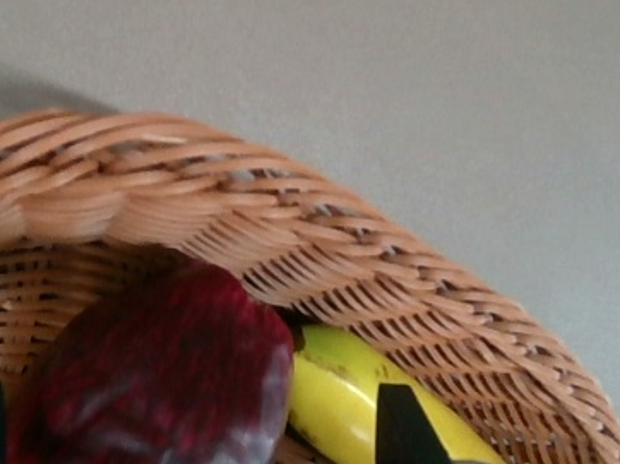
Prompt: How far am I from the apple seen at x=149, y=434, measured at the fingertips?
Response: 0.5 inches

